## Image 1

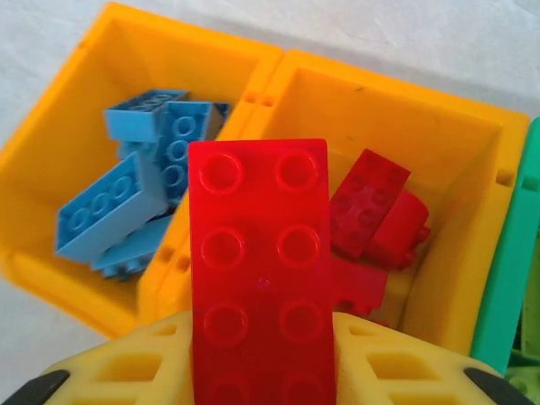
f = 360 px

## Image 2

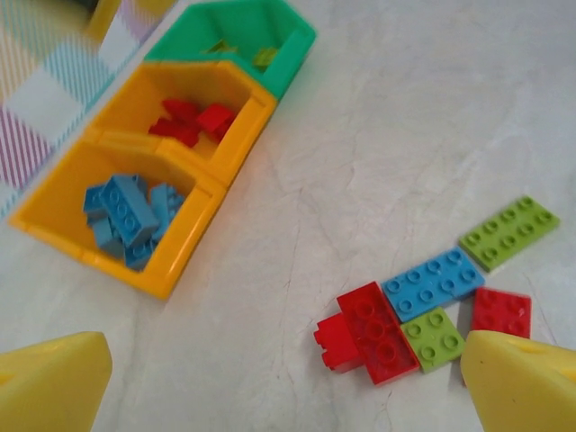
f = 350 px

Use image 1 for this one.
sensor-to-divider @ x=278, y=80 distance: 7.1 inches
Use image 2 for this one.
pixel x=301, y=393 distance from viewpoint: 10.1 inches
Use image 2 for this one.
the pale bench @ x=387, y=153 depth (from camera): 13.5 inches
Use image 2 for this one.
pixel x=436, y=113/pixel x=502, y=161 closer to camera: pixel x=502, y=161
